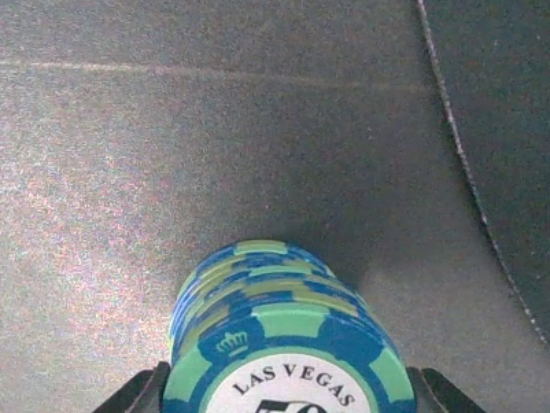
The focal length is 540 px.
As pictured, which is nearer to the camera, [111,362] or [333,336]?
[333,336]

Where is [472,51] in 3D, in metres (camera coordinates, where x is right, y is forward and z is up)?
(0.039, 0.106, 0.031)

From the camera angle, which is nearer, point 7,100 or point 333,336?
point 333,336

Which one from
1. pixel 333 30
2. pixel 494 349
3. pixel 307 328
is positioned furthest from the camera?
pixel 494 349

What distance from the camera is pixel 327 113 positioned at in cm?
11.0

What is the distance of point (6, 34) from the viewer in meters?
0.105

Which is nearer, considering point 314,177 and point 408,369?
point 408,369

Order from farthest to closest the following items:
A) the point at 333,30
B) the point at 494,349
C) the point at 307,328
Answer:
the point at 494,349
the point at 333,30
the point at 307,328

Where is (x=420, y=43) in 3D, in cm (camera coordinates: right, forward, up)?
(2.9, 10.7, 3.2)

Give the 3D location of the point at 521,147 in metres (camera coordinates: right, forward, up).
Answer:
(0.051, 0.111, 0.012)

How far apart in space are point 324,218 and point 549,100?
0.052 m

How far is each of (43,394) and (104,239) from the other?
0.044 m

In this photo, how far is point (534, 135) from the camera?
0.110 meters

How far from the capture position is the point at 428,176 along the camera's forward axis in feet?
0.375

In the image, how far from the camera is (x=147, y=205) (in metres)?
0.115

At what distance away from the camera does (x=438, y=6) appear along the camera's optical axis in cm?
10.3

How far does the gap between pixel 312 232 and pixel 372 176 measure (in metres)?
0.018

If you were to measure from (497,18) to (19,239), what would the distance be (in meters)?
0.109

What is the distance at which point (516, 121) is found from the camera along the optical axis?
110 mm

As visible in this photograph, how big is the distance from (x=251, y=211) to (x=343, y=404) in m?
0.048

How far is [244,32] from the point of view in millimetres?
106

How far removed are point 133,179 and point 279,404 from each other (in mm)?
57

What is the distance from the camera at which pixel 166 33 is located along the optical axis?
0.106 meters
